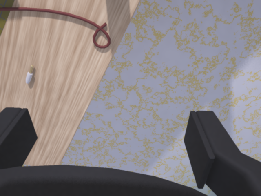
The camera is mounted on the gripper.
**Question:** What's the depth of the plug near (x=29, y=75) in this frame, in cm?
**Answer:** approx. 36.4 centimeters

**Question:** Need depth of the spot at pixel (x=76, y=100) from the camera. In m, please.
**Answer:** approx. 0.405 meters

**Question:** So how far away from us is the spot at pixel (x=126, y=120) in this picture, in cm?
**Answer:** approx. 135.6 centimeters

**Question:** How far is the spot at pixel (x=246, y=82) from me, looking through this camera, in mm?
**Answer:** approx. 1188 millimeters

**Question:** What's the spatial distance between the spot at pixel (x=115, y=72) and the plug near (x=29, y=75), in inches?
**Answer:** approx. 31.7 inches

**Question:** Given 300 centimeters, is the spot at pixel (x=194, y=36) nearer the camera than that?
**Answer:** yes

